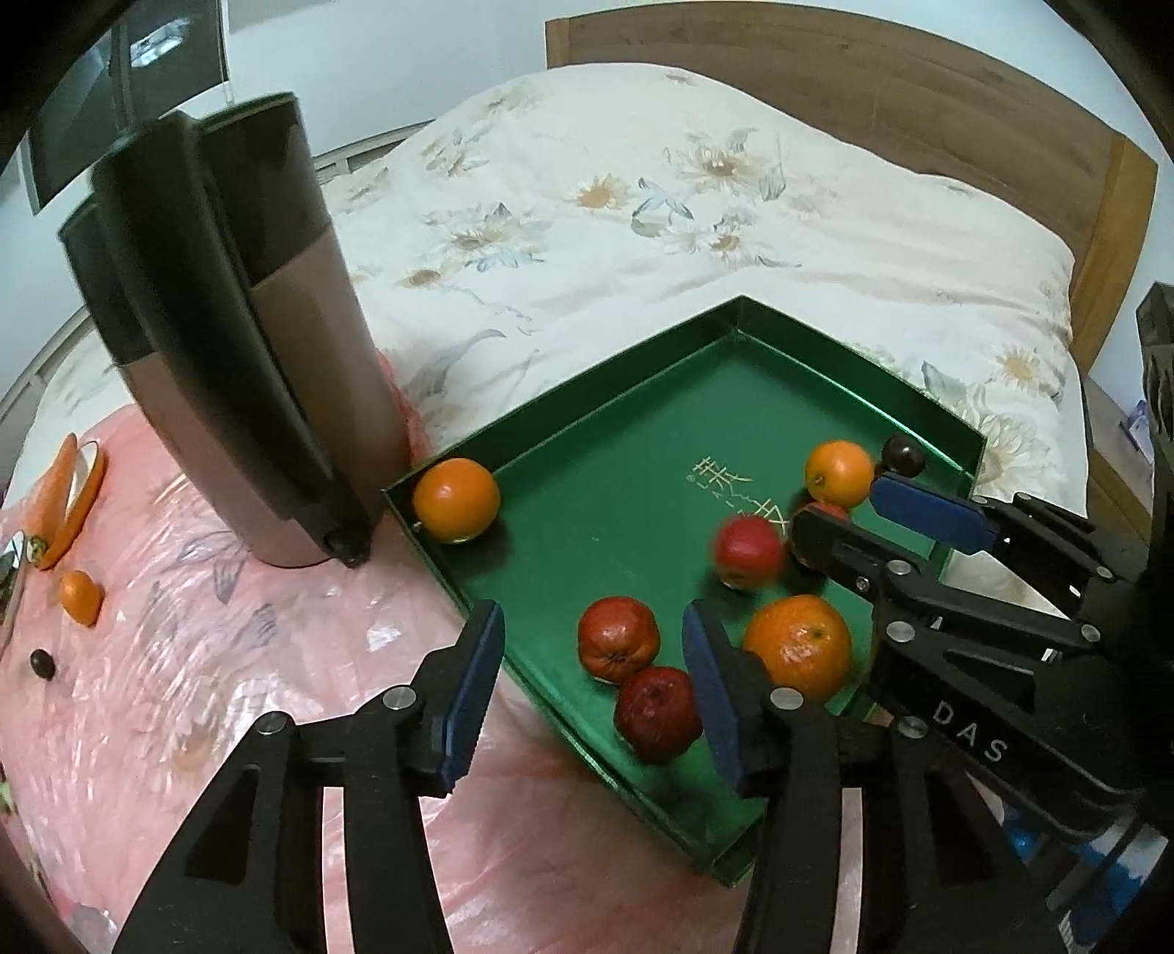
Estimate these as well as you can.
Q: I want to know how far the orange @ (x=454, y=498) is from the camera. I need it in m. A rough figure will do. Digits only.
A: 0.19
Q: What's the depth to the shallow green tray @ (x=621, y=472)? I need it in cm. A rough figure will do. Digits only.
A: 24
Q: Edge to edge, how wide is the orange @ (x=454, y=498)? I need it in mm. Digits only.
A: 39
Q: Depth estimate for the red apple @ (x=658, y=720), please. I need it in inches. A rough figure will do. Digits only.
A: 5
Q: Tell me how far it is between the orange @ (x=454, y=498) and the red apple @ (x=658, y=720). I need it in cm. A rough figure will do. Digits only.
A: 13
